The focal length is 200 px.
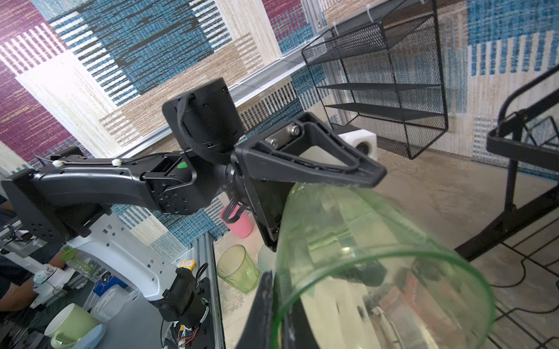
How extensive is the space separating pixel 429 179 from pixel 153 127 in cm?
81.1

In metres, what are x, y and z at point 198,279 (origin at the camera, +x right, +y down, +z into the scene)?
(-0.249, 0.317, 0.628)

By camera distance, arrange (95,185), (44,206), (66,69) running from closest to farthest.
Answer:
(95,185), (44,206), (66,69)

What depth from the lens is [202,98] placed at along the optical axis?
18.7cm

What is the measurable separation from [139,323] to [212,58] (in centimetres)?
79.4

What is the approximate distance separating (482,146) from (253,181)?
0.617 metres

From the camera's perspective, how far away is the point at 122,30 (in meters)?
0.530

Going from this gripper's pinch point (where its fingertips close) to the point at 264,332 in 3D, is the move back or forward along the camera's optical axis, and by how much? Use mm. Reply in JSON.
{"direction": "back", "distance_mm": 35}

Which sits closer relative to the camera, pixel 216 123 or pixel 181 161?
pixel 216 123

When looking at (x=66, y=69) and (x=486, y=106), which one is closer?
(x=486, y=106)

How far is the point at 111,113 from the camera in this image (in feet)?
1.890

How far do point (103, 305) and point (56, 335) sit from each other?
115mm

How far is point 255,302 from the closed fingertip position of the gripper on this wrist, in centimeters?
2.4

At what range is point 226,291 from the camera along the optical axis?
0.541 meters

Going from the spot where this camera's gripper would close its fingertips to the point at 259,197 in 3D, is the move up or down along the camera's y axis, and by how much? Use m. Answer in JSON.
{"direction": "up", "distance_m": 0.033}

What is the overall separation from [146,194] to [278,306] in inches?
9.19

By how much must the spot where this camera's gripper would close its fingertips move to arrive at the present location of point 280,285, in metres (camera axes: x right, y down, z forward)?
(0.001, -0.009, -0.018)

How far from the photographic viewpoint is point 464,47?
1.342ft

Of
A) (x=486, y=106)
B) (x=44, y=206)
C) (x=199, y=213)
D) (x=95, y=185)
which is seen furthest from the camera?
(x=199, y=213)

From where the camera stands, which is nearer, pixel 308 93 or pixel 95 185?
pixel 95 185

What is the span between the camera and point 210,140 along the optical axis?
0.674ft

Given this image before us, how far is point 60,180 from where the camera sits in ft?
0.843

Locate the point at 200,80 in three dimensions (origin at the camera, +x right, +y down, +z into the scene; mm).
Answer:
(-246, -280, 637)

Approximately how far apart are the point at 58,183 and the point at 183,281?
12.57 inches

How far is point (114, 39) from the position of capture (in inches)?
20.88

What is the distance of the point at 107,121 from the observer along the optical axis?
57.8cm

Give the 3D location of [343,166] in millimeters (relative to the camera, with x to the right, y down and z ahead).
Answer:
(40, -3, 116)
